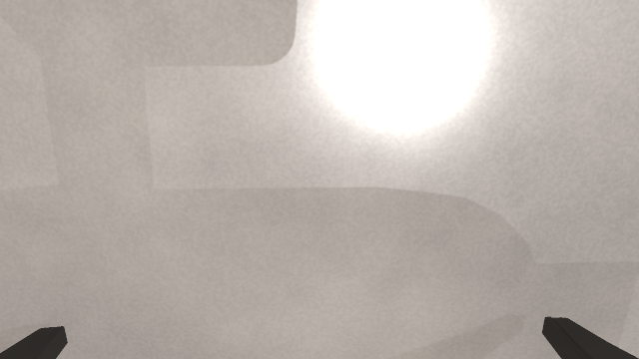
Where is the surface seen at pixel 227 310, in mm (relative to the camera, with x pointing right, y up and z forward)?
(-21, -30, 102)

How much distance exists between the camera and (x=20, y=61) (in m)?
0.082

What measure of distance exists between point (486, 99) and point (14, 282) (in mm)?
106

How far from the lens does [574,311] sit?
0.344 ft

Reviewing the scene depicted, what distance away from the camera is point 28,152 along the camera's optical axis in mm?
88

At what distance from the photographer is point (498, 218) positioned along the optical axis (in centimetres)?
9.6

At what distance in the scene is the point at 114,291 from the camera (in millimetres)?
99

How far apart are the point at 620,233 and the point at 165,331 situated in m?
0.103

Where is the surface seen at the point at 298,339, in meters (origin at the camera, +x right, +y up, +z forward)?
(-0.005, -0.037, 0.105)

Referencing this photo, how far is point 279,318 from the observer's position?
10.3 cm

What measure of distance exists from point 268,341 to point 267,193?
0.037 metres

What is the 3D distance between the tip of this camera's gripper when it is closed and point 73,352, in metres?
0.055

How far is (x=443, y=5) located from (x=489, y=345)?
0.255ft

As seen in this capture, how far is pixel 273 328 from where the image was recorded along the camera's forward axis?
10.4 cm

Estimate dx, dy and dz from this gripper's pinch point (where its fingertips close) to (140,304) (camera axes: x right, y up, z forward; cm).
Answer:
(-3.8, 0.5, 0.3)

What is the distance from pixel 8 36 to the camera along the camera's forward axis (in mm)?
81

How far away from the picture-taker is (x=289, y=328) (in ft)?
0.342

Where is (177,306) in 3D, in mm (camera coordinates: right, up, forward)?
(-32, -29, 101)

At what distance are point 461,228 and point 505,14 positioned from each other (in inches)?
1.70
